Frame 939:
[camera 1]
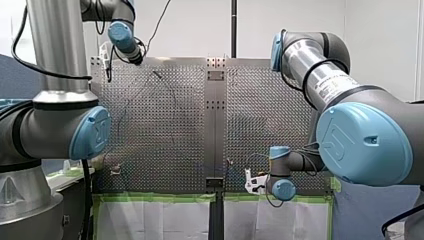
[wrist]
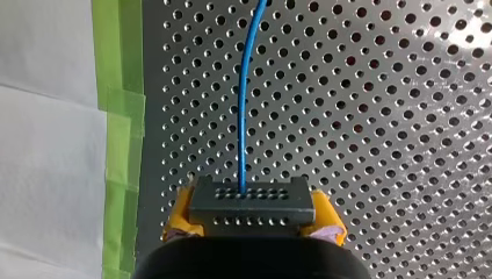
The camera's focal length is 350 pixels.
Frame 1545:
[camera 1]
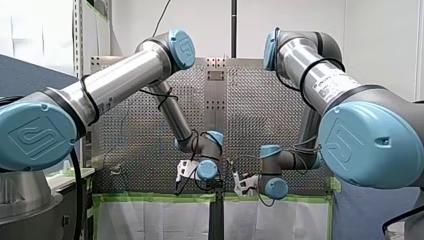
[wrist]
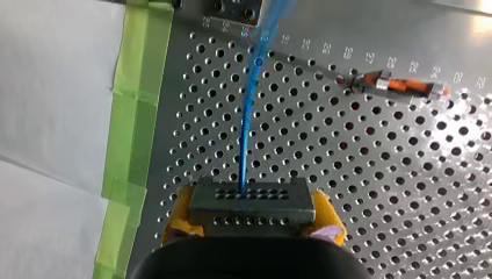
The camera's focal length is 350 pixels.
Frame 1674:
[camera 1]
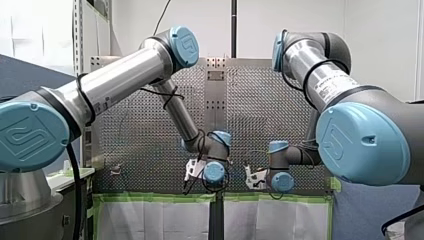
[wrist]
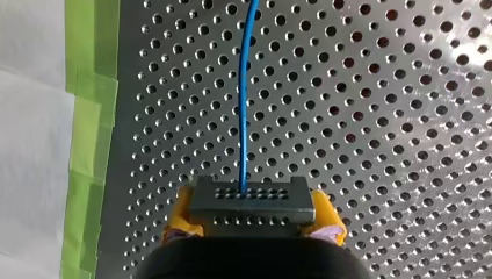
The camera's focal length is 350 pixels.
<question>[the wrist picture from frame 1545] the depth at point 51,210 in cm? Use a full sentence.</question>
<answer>Looking through the camera, point 51,210 is about 42 centimetres away.</answer>
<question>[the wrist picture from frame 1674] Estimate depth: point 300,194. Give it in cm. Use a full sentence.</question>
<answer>From the lens, point 300,194 is about 12 centimetres away.</answer>
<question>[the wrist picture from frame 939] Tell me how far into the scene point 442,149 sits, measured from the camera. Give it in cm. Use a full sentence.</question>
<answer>Seen from the camera, point 442,149 lies at a depth of 33 centimetres.</answer>
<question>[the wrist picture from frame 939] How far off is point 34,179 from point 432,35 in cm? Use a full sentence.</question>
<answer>The direct distance between point 432,35 and point 34,179 works out to 45 centimetres.</answer>
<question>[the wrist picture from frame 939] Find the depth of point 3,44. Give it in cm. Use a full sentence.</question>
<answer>Looking through the camera, point 3,44 is about 36 centimetres away.</answer>
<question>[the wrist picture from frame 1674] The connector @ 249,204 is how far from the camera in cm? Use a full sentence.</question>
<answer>Relative to the camera, the connector @ 249,204 sits at a depth of 12 centimetres.</answer>
